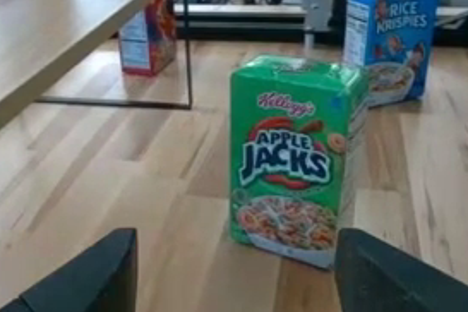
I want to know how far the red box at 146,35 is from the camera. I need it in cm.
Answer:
63.9 centimeters
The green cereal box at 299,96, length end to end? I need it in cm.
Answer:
12.4 centimeters
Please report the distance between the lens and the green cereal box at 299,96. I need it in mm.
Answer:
305 millimeters
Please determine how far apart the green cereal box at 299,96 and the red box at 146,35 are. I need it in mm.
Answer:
368 millimeters
